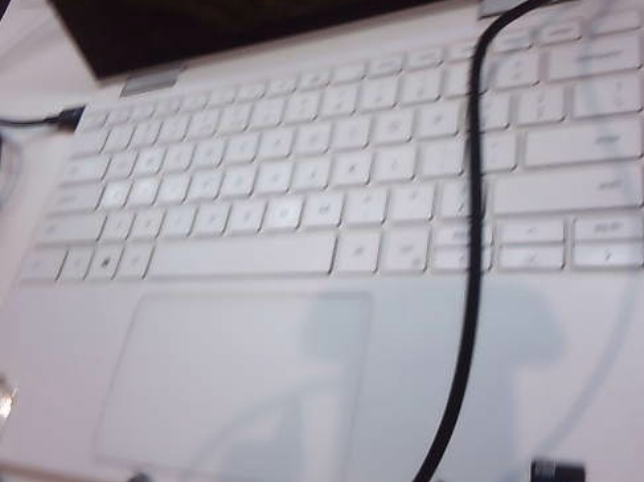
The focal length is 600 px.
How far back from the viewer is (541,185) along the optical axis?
0.205m

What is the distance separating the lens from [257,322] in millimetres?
235

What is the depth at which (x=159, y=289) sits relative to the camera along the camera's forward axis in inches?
10.58

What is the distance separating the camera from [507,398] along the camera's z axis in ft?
0.586

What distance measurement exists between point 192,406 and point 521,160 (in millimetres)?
153

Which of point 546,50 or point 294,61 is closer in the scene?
point 546,50

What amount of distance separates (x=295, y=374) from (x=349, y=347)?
0.075 feet

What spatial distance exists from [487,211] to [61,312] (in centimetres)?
20.5

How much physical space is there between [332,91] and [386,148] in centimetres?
4.7

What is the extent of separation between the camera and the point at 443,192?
22.2 cm

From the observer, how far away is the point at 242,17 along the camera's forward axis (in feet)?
1.015

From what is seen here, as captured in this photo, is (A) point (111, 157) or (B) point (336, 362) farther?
(A) point (111, 157)

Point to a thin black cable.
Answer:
(474, 274)

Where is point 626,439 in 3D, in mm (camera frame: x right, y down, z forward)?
(82, 54, 159)

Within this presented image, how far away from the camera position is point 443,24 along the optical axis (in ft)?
0.857

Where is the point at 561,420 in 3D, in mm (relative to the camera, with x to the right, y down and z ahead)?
(68, 51, 169)

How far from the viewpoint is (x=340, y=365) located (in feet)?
0.689

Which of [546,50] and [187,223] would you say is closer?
[546,50]
